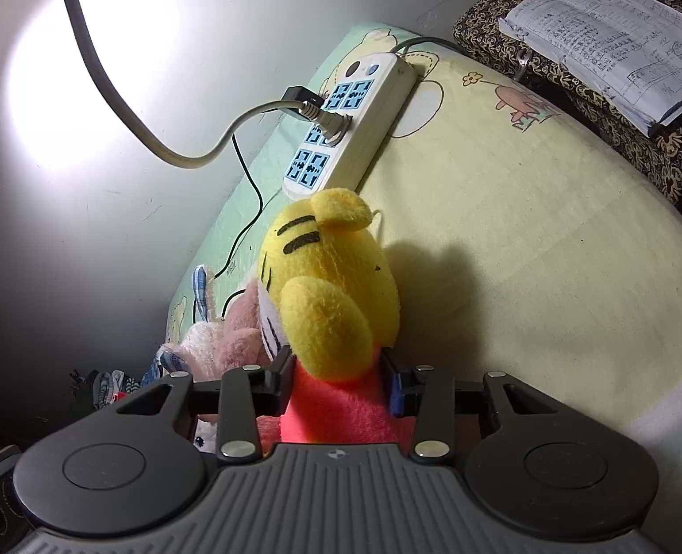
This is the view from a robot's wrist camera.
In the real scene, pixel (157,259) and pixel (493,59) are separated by 76 cm, point to point.
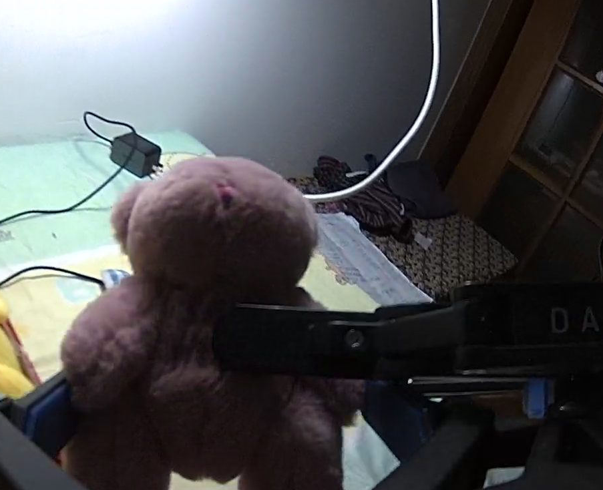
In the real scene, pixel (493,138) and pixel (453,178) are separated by 20 cm, point to point.
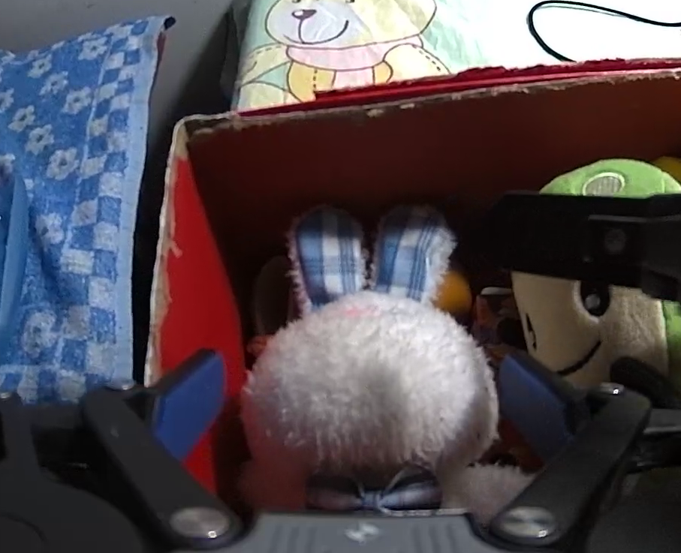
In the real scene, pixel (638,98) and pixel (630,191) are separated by 6 cm, point to point.
